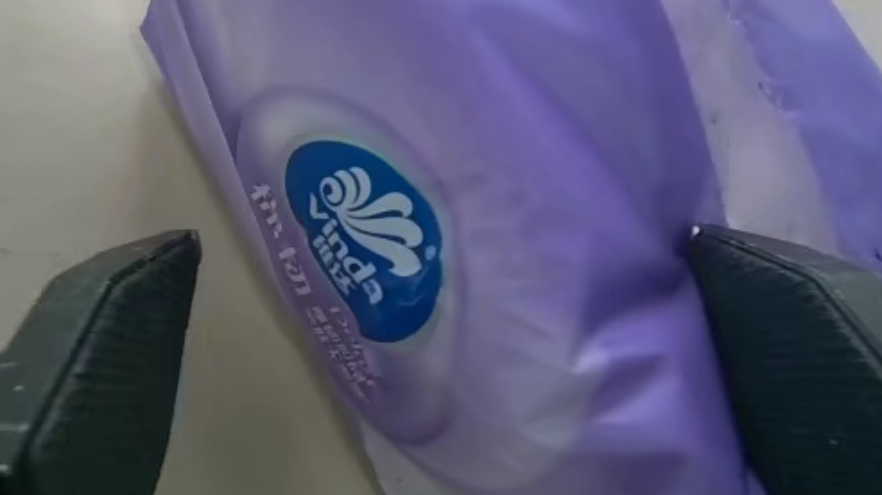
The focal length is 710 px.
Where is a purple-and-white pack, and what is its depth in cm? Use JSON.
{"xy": [483, 40], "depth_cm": 8.4}
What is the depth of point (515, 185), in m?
0.08
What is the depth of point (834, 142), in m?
0.11
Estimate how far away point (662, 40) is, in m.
0.10
